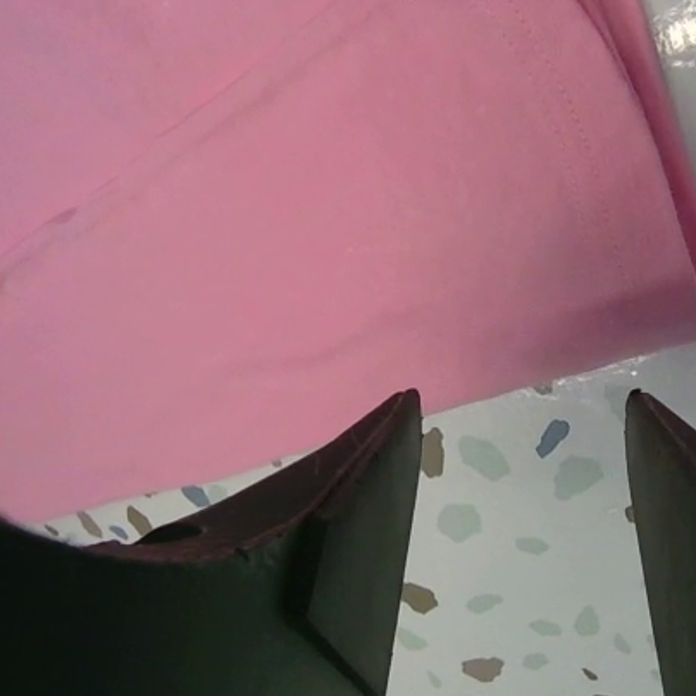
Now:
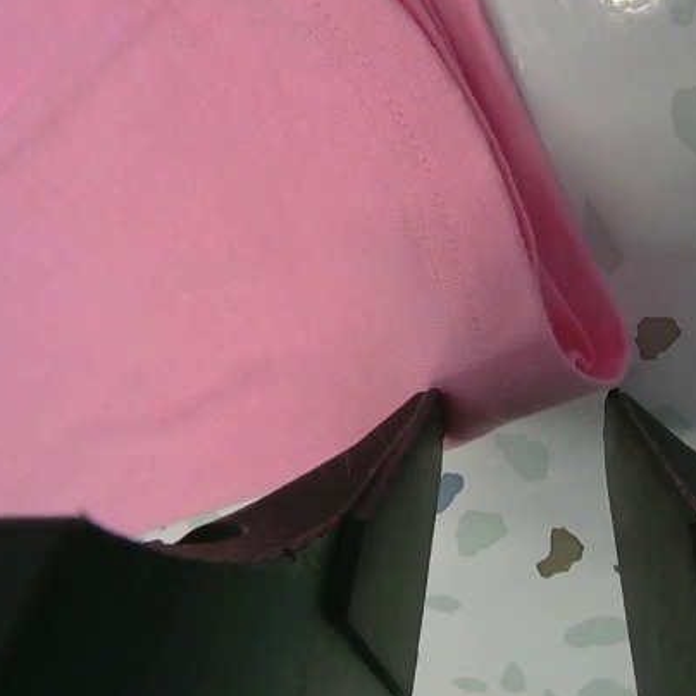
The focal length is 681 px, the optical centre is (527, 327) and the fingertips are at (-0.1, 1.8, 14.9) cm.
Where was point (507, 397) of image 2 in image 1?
[640, 335]
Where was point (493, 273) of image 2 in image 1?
[642, 229]
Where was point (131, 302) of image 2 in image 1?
[301, 254]
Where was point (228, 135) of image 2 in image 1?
[415, 114]
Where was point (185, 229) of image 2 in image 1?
[361, 192]
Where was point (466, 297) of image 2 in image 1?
[613, 249]
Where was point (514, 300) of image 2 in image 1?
[660, 250]
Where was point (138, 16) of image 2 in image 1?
[358, 14]
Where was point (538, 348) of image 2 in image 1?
[680, 289]
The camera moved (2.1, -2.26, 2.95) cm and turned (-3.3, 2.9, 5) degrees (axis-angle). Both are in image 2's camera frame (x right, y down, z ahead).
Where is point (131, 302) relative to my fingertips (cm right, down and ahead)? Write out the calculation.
Same point in image 1: (301, 254)
Lens distortion: small
Without the rotation = (301, 254) rotated by (3.3, -2.9, -5) degrees = (253, 234)
Disparity in x = 253 - 131 = 122 px
Pixels from centre = 253 - 527 = -274 px
Depth = (focal length · move right - pixels from centre · move ahead) / disparity = (681 · 2.1 - (-274) · 2.95) / 122 = (1430.1 - (-808.3)) / 122 = 2238.4 / 122 = 18.3 cm
Right of the camera = (x - centre x) · depth / focal length = (131 - 527) · 18.3 / 681 = -10.6 cm
Down from the camera = (y - centre y) · depth / focal length = (302 - 327) · 18.3 / 681 = -0.7 cm
Offset = (right, down, depth) - fingertips = (-10.6, -0.7, 18.3) - (-0.1, 1.8, 14.9) = (-10.5, -2.5, 3.4) cm
Between the fingers? no
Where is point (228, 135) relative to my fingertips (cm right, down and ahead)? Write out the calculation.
Same point in image 1: (415, 114)
Lens distortion: small
Without the rotation = (415, 114) rotated by (3.3, -2.9, -5) degrees = (356, 80)
Disparity in x = 356 - 228 = 128 px
Pixels from centre = 356 - 527 = -171 px
Depth = (focal length · move right - pixels from centre · move ahead) / disparity = (681 · 2.1 - (-171) · 2.95) / 128 = (1430.1 - (-504.45)) / 128 = 1934.55 / 128 = 15.1 cm
Right of the camera = (x - centre x) · depth / focal length = (228 - 527) · 15.1 / 681 = -6.6 cm
Down from the camera = (y - centre y) · depth / focal length = (135 - 327) · 15.1 / 681 = -4.3 cm
Offset = (right, down, depth) - fingertips = (-6.6, -4.3, 15.1) - (-0.1, 1.8, 14.9) = (-6.5, -6.1, 0.2) cm
Between the fingers? no
